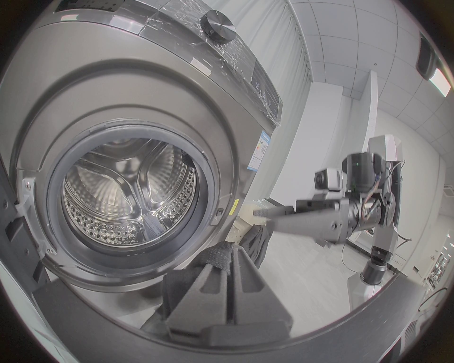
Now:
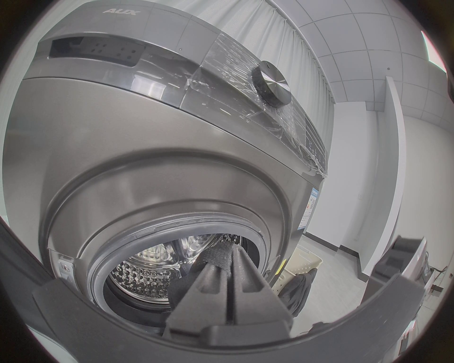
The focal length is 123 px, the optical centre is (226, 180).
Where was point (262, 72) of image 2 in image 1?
[208, 16]
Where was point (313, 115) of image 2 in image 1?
[287, 87]
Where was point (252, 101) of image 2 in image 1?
[195, 34]
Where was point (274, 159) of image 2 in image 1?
[216, 84]
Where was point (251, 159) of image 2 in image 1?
[191, 77]
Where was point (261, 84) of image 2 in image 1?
[206, 24]
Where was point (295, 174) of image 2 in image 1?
[240, 106]
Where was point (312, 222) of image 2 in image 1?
[274, 189]
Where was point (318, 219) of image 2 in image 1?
[280, 186]
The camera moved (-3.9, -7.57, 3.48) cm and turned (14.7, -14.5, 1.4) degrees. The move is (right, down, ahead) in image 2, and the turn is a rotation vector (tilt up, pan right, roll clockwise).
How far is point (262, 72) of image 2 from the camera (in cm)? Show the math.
In image 1: (208, 16)
Lens distortion: too large to triangulate
Depth ≈ 10.1 cm
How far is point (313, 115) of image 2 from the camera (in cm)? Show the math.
In image 1: (287, 87)
Lens distortion: too large to triangulate
Depth ≈ 128.2 cm
